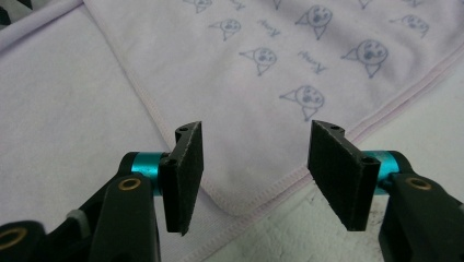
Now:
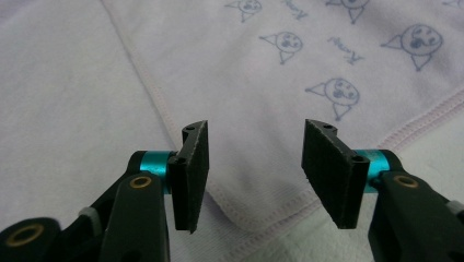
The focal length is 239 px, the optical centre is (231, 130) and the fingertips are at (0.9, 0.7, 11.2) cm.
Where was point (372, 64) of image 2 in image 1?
[334, 73]
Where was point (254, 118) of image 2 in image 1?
[237, 122]
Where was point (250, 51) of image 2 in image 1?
[231, 65]
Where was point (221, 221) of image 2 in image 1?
[212, 208]
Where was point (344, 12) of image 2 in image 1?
[310, 30]
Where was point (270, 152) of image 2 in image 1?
[251, 150]
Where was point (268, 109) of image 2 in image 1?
[249, 114]
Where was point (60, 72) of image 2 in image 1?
[61, 89]
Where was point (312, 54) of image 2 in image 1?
[284, 66]
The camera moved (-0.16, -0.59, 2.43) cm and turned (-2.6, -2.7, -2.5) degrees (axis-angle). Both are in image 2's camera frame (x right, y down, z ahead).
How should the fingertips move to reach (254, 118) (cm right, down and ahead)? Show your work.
Match in image 1: (237, 122)
Lens distortion: small
Corrected for the turn = (237, 122) rotated by (2.6, 2.7, 2.5) degrees = (249, 112)
Shift in y = 112 - 118 = -6 px, too small to triangulate
Depth: about 14.5 cm
Right of the camera = (x - centre x) * depth / focal length = (254 - 231) * 14.5 / 239 = 1.4 cm
Down from the camera = (y - centre y) * depth / focal length = (118 - 130) * 14.5 / 239 = -0.7 cm
Offset = (right, down, depth) - fingertips = (1.4, -0.7, 14.5) - (0.9, 0.7, 11.2) = (0.5, -1.4, 3.3) cm
Would closing now pinch that exact spot? no
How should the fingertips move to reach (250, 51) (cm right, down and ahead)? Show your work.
Match in image 1: (231, 65)
Lens distortion: small
Corrected for the turn = (231, 65) rotated by (2.6, 2.7, 2.5) degrees = (245, 53)
Shift in x = 245 - 250 = -5 px, too small to triangulate
Depth: about 17.1 cm
Right of the camera = (x - centre x) * depth / focal length = (250 - 231) * 17.1 / 239 = 1.4 cm
Down from the camera = (y - centre y) * depth / focal length = (51 - 130) * 17.1 / 239 = -5.7 cm
Offset = (right, down, depth) - fingertips = (1.4, -5.7, 17.1) - (0.9, 0.7, 11.2) = (0.5, -6.4, 5.9) cm
Would closing now pinch that exact spot? no
